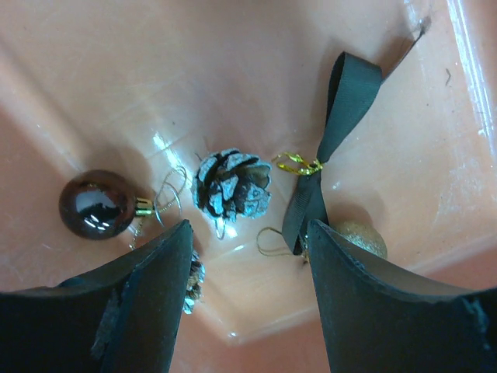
To get the gold ball at pixel (361, 235) more centred, should the arm rotate the camera a bit right?
A. yes B. no
A

Suppose the gold ball at pixel (361, 235) stays put and the small shiny brown ball at pixel (97, 202) gets nudged away from it. Seen from the camera, does the small shiny brown ball at pixel (97, 202) slide right or left?
A. right B. left
B

